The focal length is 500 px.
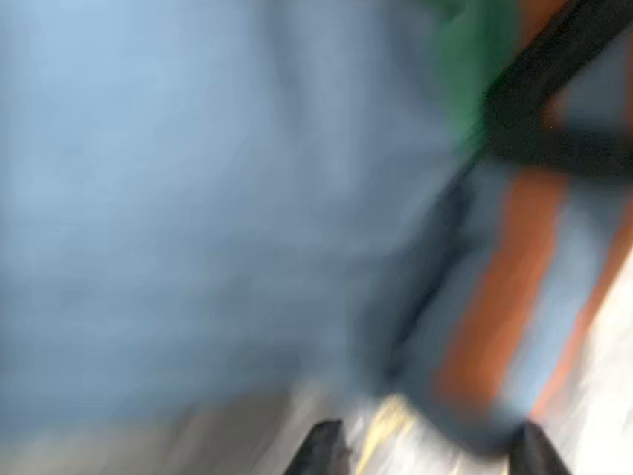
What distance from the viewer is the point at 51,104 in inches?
4.48

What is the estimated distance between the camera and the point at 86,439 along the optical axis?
0.411 feet

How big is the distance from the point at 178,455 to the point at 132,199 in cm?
5.4

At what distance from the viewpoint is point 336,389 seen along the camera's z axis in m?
0.129

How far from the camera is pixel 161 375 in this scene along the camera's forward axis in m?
0.125

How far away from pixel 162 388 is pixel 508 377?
0.076 m

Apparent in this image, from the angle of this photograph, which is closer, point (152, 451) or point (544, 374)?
point (544, 374)

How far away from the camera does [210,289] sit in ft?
0.403

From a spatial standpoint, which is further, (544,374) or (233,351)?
(233,351)

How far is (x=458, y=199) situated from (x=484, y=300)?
0.085 ft

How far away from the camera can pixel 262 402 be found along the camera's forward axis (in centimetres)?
12.8

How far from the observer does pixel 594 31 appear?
0.276ft

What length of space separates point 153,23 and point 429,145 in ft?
0.215

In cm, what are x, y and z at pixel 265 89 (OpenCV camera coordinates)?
(-1.1, -3.2, 11.7)

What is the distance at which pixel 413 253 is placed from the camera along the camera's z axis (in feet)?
0.405

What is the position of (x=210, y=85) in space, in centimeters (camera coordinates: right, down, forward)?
(-2.2, -3.2, 11.6)

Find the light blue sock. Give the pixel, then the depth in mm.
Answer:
[159, 152], 117 mm

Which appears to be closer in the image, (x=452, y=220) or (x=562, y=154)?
(x=562, y=154)
